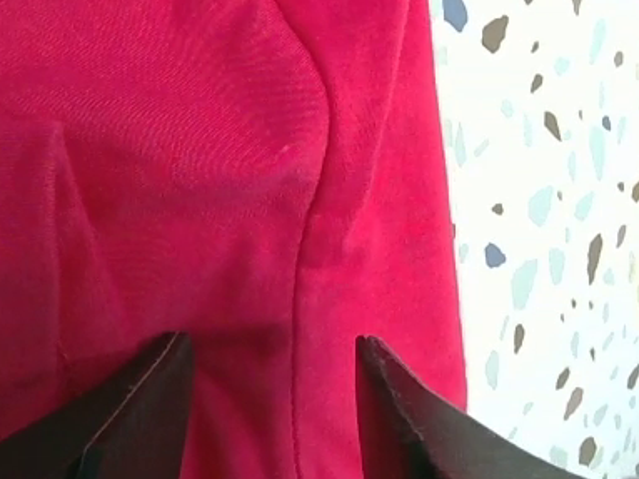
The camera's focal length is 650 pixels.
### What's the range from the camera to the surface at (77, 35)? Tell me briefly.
11.7 cm or so.

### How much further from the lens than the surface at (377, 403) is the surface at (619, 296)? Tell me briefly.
Roughly 23.7 cm.

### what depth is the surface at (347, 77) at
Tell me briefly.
The surface at (347, 77) sits about 15.4 cm away.

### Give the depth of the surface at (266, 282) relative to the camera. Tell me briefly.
The depth is 14.9 cm.

